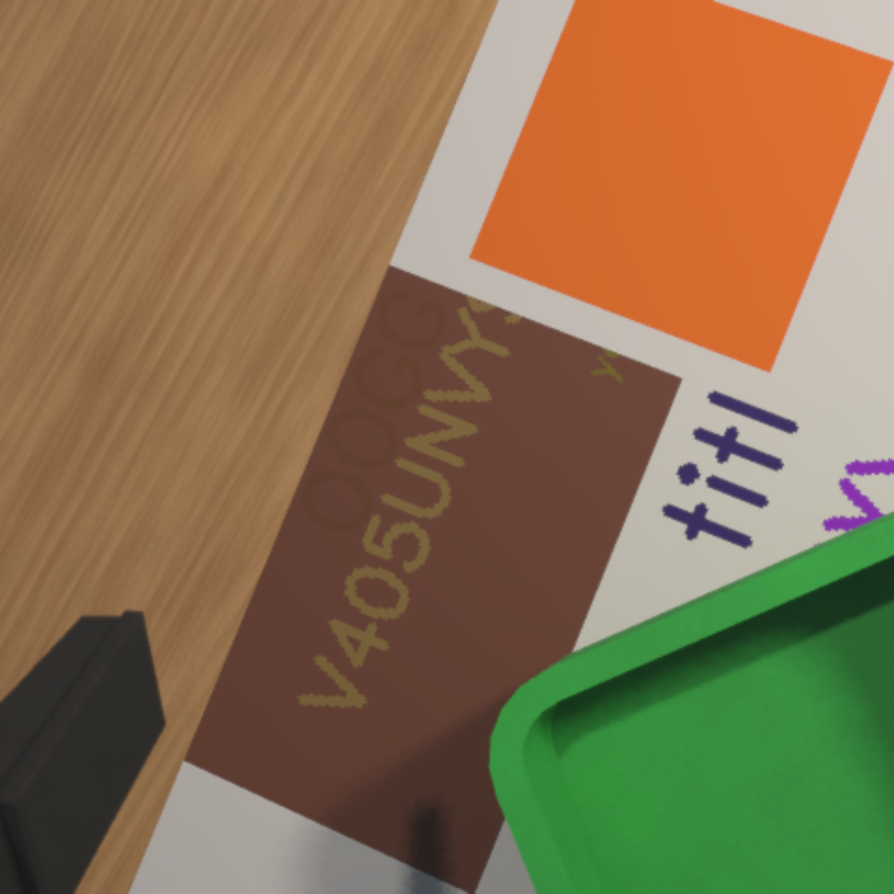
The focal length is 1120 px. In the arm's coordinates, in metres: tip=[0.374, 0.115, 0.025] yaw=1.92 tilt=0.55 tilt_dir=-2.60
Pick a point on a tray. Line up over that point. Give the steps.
Tray: pixel (822, 723)
Spot straight below the gripper: (671, 606)
Offset right in the image ≈ 0.032 m
Offset up in the image ≈ -0.024 m
Image right, in the arm's axes = (cos(yaw), sin(yaw)) = (cos(1.92), sin(1.92)) = (-0.342, 0.940)
Image up, in the arm's axes = (-sin(yaw), cos(yaw)) = (-0.940, -0.342)
Move = offset right * image right + offset up * image up = 0.032 * (-0.342, 0.940) + (-0.024) * (-0.940, -0.342) = (0.012, 0.038) m
New position = tip + move = (0.374, 0.115) + (0.012, 0.038) = (0.386, 0.153) m
Distance to move = sqrt(0.012^2 + 0.038^2) = 0.040 m
Lined up already (within 0.02 m)? 0.040 >= 0.02, so no
